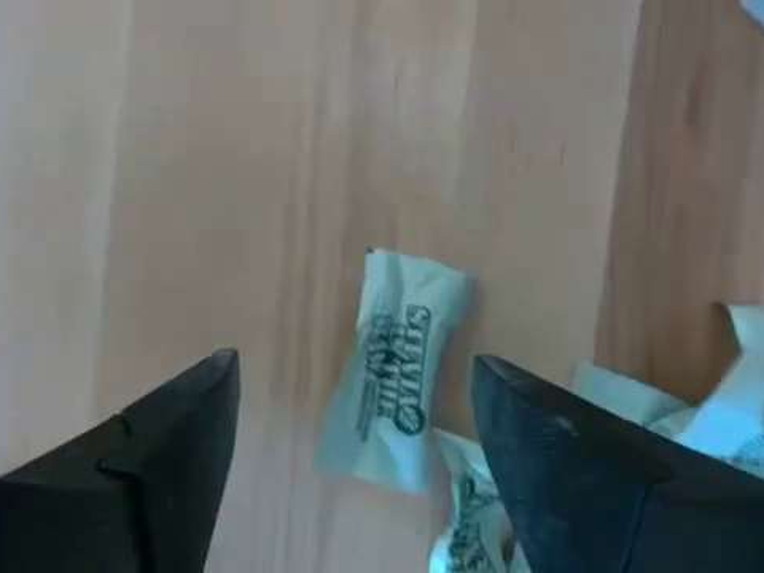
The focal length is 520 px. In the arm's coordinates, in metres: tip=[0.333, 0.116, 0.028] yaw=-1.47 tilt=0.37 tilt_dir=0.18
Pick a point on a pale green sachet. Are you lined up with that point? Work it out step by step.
Pale green sachet: at (414, 300)
Going straight down, the gripper lands at: (358, 366)
Offset right in the image ≈ 0.015 m
Offset up in the image ≈ 0.017 m
Image right, in the arm's axes = (cos(yaw), sin(yaw)) = (cos(-1.47), sin(-1.47)) = (0.101, -0.995)
Image up, in the arm's axes = (-sin(yaw), cos(yaw)) = (0.995, 0.101)
Move = offset right * image right + offset up * image up = 0.015 * (0.101, -0.995) + 0.017 * (0.995, 0.101) = (0.018, -0.013) m
Target = tip + move = (0.333, 0.116) + (0.018, -0.013) = (0.351, 0.103) m
Distance to move = sqrt(0.018^2 + (-0.013)^2) = 0.022 m
Lined up (within 0.02 m)? 0.022 >= 0.02, so no
